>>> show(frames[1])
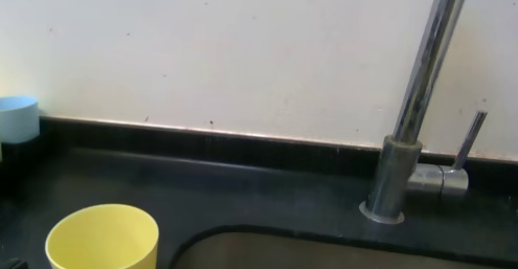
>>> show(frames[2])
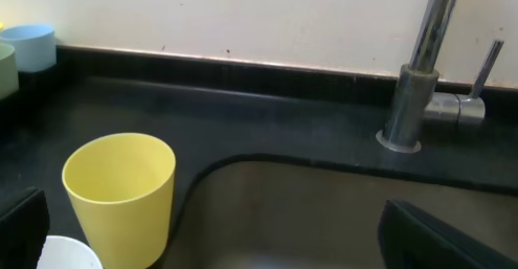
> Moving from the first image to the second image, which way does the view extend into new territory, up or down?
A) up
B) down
B)
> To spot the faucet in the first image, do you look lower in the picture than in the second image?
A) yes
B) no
A)
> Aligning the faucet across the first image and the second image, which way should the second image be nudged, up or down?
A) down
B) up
A)
